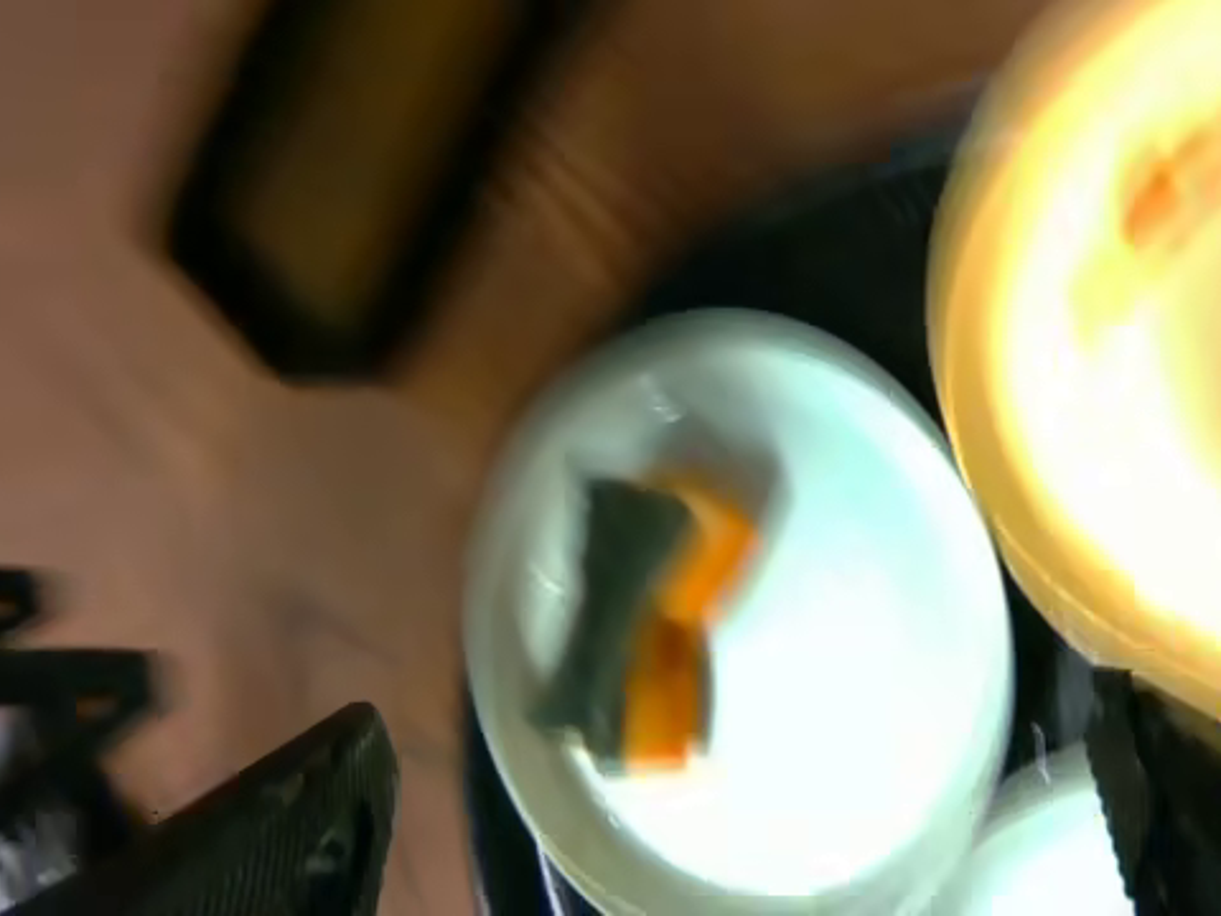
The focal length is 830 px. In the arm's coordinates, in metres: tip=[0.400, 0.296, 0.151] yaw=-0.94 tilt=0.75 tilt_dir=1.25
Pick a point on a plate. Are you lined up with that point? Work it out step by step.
Plate: at (815, 823)
Spot straight below the gripper: (979, 663)
Gap right in the image ≈ -0.052 m
Gap up in the image ≈ -0.050 m
Image right, in the arm's axes = (cos(yaw), sin(yaw)) = (cos(-0.94), sin(-0.94)) = (0.590, -0.808)
Image up, in the arm's axes = (-sin(yaw), cos(yaw)) = (0.808, 0.590)
Move = gap right × image right + gap up × image up = -0.052 × (0.590, -0.808) + (-0.050) × (0.808, 0.590) = (-0.071, 0.013) m
Goal = tip + move = (0.400, 0.296) + (-0.071, 0.013) = (0.329, 0.309) m
Distance to move = √((-0.071)² + 0.013²) = 0.072 m
Lined up (within 0.02 m)? 0.072 ≥ 0.02, so no
